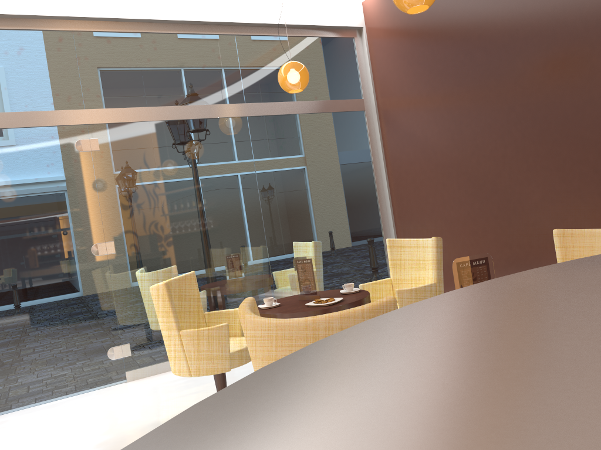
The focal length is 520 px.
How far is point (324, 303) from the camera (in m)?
3.70
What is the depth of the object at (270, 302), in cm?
391.8
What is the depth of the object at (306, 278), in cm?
397.4
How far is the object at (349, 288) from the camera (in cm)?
403.7
